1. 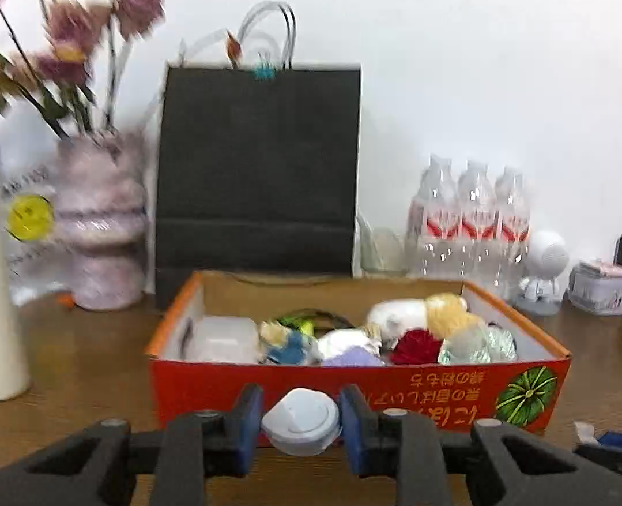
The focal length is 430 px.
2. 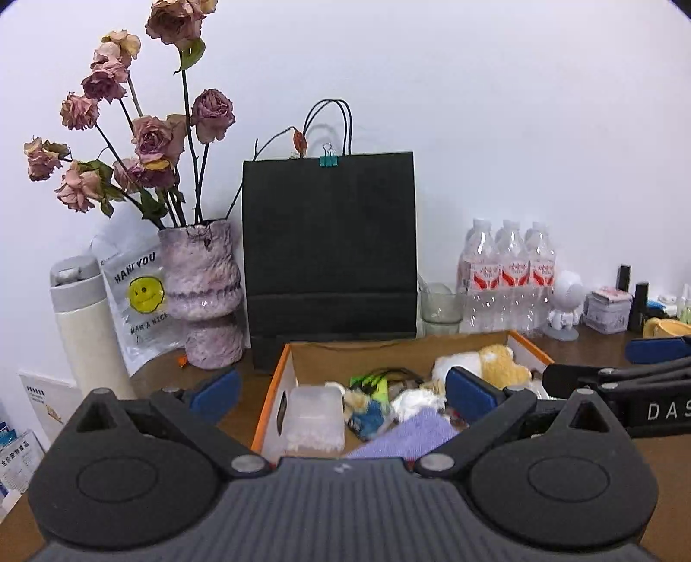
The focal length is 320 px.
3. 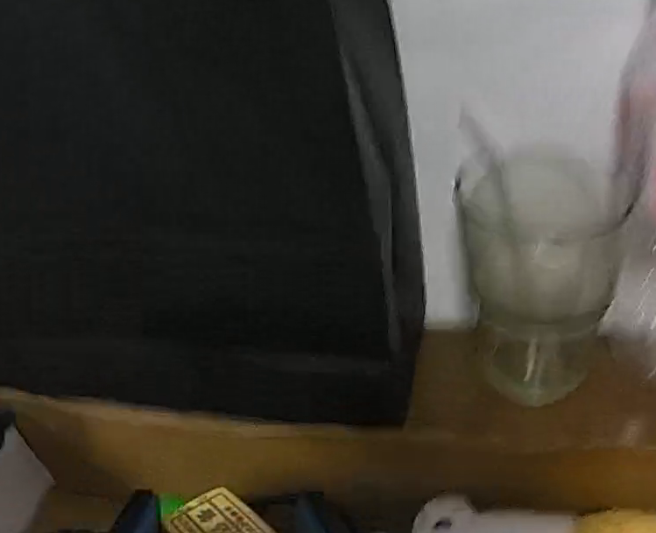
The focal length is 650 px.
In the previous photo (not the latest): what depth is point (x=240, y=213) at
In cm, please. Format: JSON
{"value_cm": 51.6}

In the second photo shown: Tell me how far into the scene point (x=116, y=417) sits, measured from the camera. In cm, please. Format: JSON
{"value_cm": 6.6}

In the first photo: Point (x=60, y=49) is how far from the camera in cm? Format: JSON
{"value_cm": 37.1}

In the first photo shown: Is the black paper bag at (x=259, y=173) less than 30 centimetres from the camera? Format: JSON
{"value": false}

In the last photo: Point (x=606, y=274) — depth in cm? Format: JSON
{"value_cm": 28.5}

